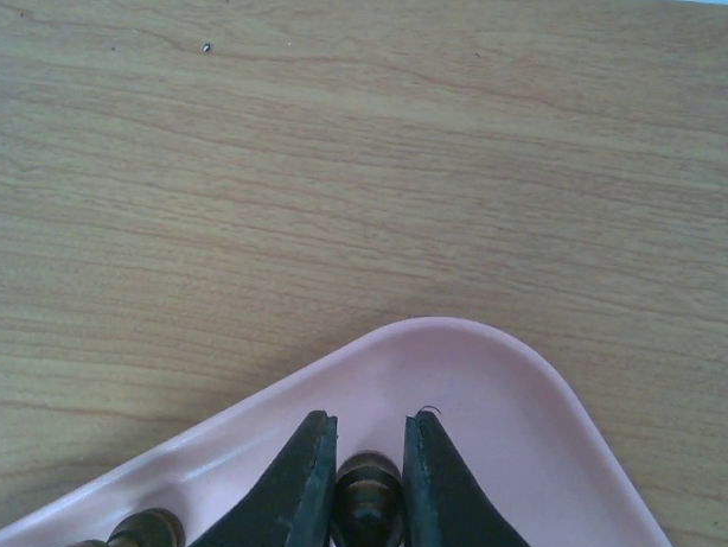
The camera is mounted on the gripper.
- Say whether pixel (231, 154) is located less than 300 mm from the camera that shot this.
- yep
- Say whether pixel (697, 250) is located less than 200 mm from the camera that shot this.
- yep
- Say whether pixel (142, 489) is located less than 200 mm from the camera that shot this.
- yep
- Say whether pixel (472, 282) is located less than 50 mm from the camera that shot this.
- nope
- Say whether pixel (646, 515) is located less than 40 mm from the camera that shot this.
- nope
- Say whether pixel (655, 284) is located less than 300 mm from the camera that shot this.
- yep
